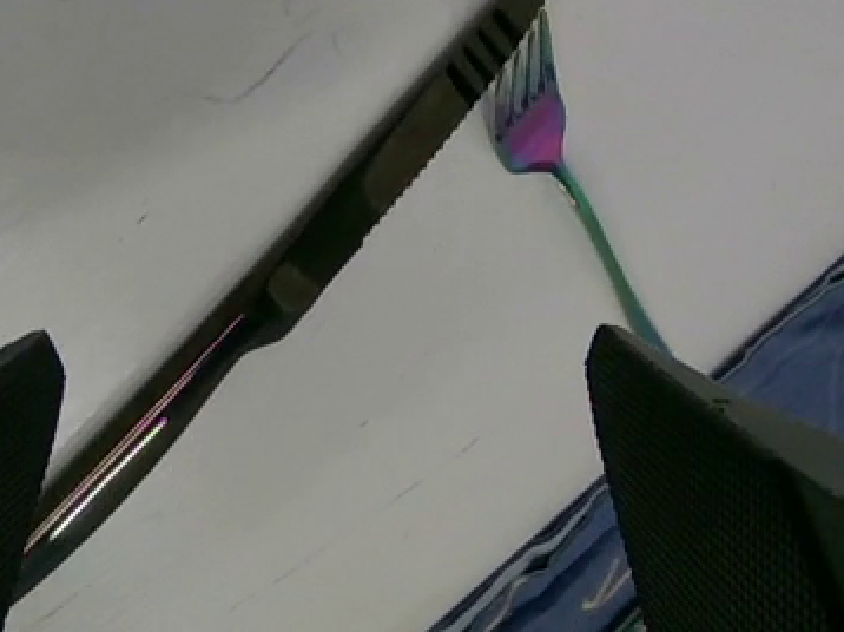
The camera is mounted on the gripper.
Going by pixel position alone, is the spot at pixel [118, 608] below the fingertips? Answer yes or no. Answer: Yes
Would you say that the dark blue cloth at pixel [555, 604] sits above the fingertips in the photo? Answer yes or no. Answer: No
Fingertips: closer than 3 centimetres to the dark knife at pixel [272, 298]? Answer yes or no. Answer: No
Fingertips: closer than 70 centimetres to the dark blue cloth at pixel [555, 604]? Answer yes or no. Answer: Yes
